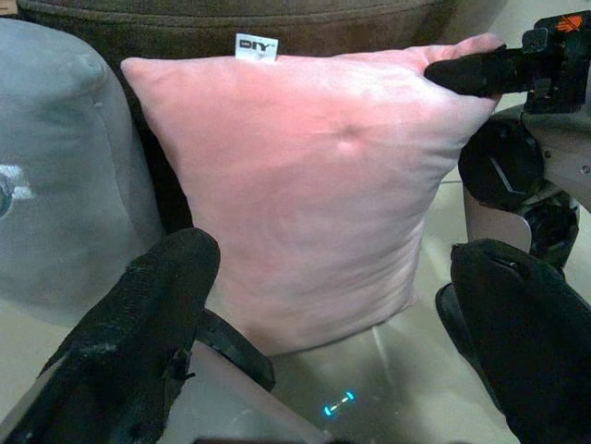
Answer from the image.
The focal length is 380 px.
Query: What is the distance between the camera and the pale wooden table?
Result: not found
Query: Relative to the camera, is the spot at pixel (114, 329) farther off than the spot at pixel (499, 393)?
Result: no
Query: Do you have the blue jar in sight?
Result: no
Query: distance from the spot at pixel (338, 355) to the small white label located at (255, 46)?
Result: 44.9 centimetres
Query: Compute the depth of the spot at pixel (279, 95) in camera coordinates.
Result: 27.2 centimetres
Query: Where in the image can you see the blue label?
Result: not in the image
